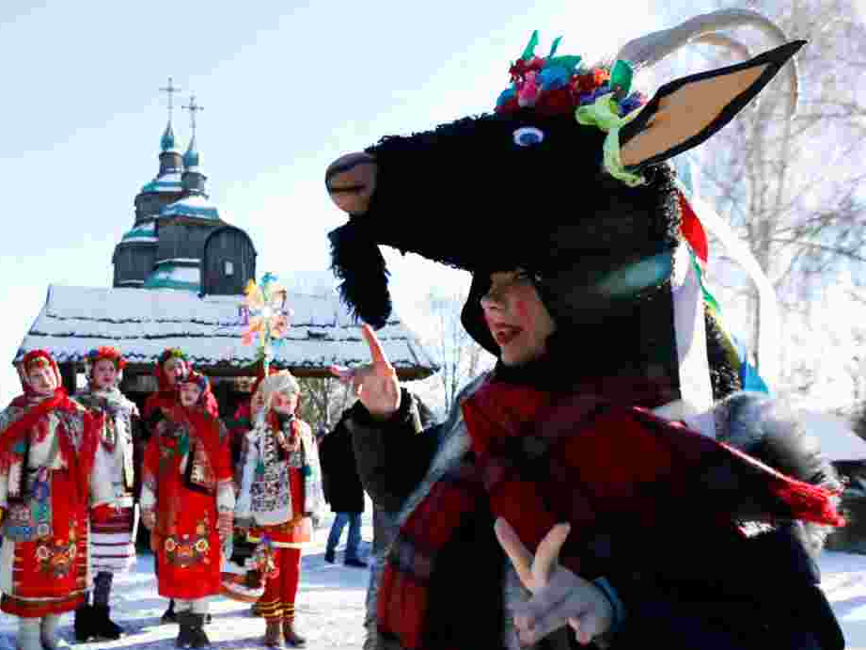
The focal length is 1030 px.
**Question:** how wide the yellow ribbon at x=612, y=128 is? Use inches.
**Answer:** 2.4 inches or so.

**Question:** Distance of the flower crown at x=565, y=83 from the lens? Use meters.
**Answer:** I'd estimate 1.455 meters.

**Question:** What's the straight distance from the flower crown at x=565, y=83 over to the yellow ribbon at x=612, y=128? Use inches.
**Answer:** Around 4.2 inches, point to point.

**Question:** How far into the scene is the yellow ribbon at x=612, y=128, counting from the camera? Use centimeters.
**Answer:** Around 140.0 centimeters.

